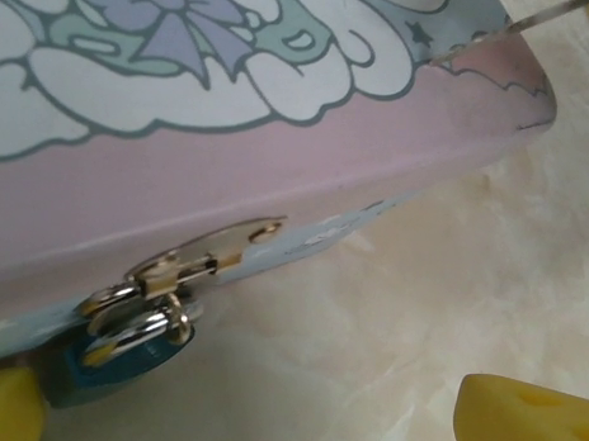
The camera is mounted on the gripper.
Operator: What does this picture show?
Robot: A close-up of a pastel box with a cartoon design and a metal clasp with a padlock on it, resting on a pale marbled surface between yellow gripper fingers.
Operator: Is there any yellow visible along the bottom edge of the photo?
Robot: Yes, yellow shows at the bottom edge.
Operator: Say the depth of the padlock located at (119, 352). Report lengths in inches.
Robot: 3.3
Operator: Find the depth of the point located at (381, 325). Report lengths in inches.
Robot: 6.1
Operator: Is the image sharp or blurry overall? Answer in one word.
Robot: Blurry
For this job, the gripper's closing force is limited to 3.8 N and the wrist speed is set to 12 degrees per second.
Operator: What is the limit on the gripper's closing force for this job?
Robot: The closing force is limited to 3.8 N.
